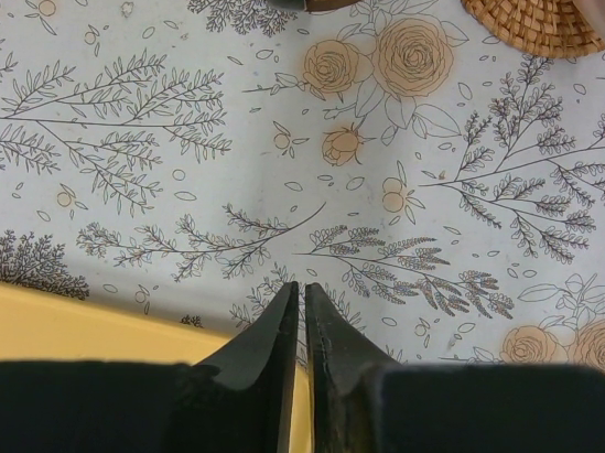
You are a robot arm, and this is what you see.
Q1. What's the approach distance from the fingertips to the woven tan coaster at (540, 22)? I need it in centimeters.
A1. 13.0

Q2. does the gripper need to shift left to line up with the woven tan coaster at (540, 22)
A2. No

